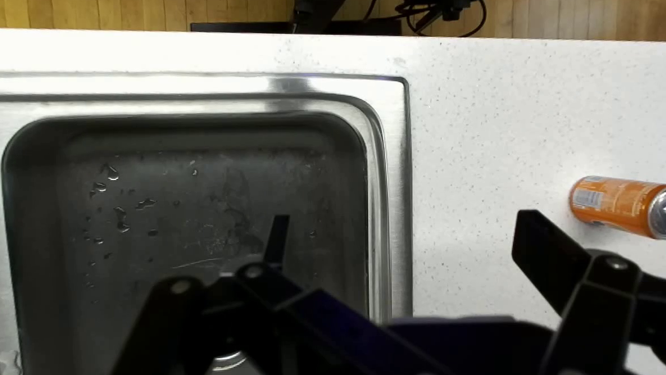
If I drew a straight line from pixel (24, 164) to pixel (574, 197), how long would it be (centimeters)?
61.2 cm
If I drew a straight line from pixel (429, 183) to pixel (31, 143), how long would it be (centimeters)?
41.7 cm
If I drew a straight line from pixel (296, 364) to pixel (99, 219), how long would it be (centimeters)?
48.2 cm
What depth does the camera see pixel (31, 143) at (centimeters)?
40.7 cm
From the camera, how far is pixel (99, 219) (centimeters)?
49.7 cm
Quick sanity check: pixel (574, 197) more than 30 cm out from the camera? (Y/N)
Y
